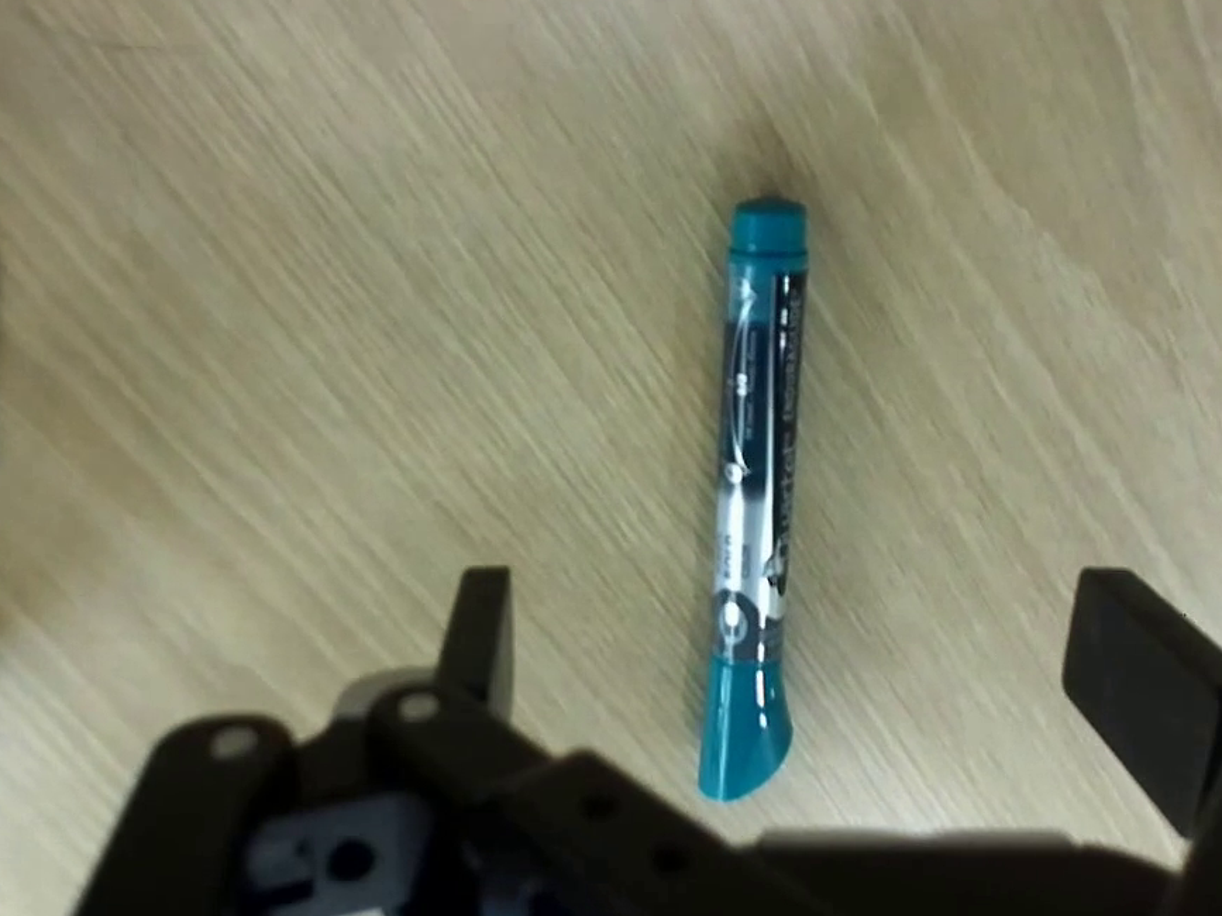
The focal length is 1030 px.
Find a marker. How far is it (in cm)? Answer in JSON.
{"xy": [770, 262], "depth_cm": 19.2}
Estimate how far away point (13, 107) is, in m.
0.203
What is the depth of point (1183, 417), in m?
0.215
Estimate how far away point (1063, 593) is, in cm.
23.3
